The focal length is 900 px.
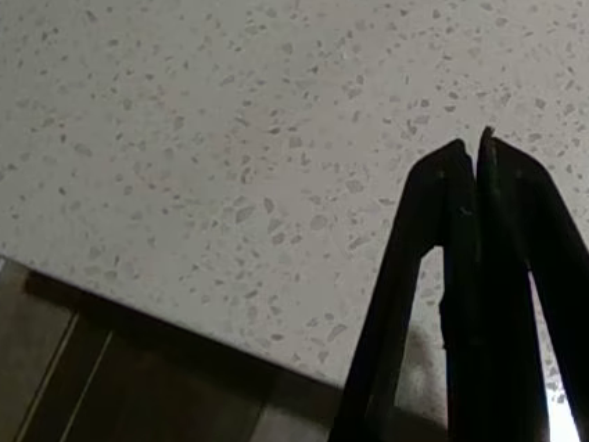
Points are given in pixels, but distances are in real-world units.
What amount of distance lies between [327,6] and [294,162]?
0.063m

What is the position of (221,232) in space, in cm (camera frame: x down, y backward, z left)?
(0.4, -32.4, 2.5)

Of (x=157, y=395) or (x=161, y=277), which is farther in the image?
(x=157, y=395)

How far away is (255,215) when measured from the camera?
1.061 feet

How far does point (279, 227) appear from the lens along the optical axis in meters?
0.320

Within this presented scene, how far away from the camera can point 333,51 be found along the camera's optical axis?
33.4cm

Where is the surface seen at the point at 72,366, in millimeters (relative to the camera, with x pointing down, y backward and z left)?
(98, -630, 147)

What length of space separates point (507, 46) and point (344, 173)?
0.076 meters

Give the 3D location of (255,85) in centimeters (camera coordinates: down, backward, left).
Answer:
(-5.0, -33.6, 1.3)

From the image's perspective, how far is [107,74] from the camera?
34.9cm

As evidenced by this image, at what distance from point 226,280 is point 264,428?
3.000ft

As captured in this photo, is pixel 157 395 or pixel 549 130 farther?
pixel 157 395

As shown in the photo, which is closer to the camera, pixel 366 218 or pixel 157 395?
pixel 366 218

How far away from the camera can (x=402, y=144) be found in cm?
32.0

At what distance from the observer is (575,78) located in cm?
31.4

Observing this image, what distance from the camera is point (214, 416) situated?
3.259 ft

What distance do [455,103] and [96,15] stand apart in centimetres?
14.2

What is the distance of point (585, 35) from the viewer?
0.318 metres

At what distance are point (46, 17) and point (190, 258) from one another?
0.115 m

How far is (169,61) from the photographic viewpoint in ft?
1.132

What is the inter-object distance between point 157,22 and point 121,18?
0.014 m
